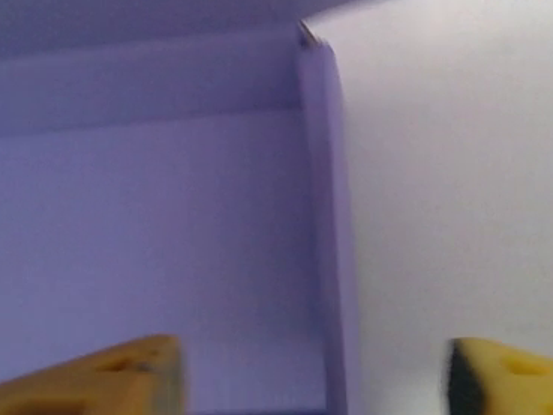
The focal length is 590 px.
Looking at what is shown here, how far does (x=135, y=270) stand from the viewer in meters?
0.173

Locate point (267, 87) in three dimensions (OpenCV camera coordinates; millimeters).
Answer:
(-2, -32, 154)

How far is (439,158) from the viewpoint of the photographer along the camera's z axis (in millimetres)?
161

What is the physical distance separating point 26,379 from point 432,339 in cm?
10.6

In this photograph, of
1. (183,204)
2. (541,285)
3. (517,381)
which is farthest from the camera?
(183,204)

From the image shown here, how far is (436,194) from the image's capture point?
0.525 feet

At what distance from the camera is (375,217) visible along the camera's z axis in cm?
16.2

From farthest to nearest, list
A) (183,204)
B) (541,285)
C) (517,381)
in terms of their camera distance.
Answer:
(183,204) → (541,285) → (517,381)

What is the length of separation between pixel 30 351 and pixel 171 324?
0.042 m

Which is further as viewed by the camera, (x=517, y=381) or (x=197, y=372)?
(x=197, y=372)

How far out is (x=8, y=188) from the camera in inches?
7.23

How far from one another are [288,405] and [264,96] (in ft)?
0.273

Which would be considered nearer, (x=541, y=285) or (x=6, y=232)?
(x=541, y=285)

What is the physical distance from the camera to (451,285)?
0.514 feet

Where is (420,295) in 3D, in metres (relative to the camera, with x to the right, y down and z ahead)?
(0.039, 0.024, 0.158)

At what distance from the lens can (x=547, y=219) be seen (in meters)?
0.154

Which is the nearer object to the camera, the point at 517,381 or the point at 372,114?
the point at 517,381

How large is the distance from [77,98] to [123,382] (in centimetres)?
9.6

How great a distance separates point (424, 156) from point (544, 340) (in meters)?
0.057

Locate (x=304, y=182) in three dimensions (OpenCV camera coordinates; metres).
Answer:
(0.008, -0.007, 0.167)

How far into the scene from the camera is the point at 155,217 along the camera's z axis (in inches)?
6.85

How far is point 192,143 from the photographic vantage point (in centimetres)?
17.5

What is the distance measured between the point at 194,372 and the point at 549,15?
142 mm
